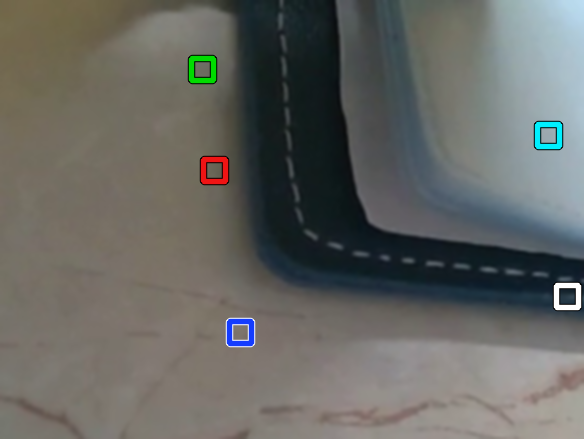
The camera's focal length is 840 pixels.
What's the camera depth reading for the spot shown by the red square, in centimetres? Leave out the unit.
8.1
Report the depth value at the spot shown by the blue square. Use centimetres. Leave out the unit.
7.3
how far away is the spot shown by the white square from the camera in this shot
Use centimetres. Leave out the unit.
8.6
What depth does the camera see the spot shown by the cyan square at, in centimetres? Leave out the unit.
8.5
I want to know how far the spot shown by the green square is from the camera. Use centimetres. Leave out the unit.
8.7
